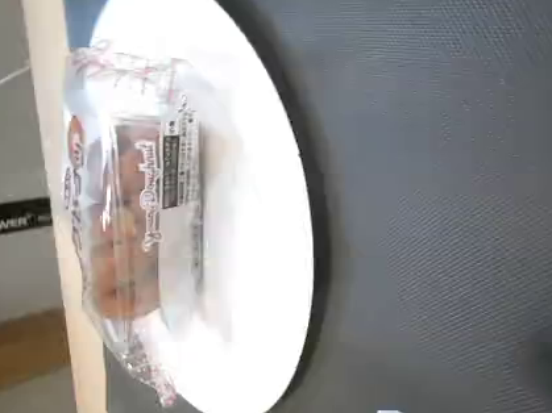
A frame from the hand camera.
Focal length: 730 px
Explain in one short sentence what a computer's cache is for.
A cache keeps frequently used data close at hand so it can be accessed faster.
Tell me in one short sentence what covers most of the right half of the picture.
It is a dark grey textured surface.
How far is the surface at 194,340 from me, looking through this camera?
11.0 in.
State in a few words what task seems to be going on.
Handling packaged food on a plate
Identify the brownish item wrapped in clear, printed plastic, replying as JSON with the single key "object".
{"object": "packaged food item"}
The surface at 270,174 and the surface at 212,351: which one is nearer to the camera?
The surface at 270,174 is nearer.
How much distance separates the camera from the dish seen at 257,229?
8.9 in or so.
